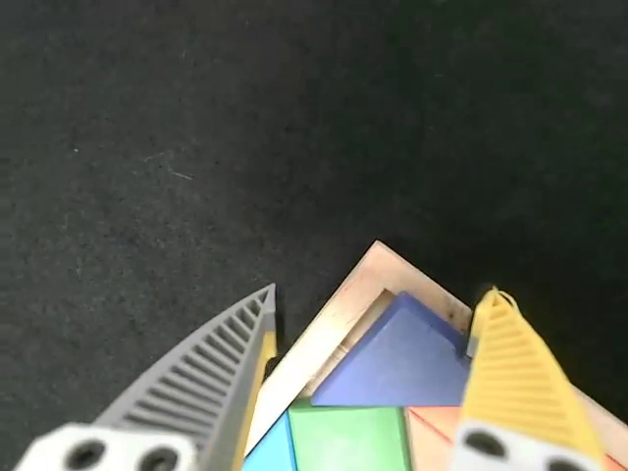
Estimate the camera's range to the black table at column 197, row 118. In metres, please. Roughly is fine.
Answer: 0.13 metres.
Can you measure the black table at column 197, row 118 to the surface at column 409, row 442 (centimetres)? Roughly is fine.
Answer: Best guess: 11 centimetres.
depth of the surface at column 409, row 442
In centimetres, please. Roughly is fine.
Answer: I'd estimate 13 centimetres.
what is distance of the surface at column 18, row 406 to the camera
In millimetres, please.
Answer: Roughly 156 millimetres.
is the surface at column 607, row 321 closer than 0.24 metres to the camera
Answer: yes
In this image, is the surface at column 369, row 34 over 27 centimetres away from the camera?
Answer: no
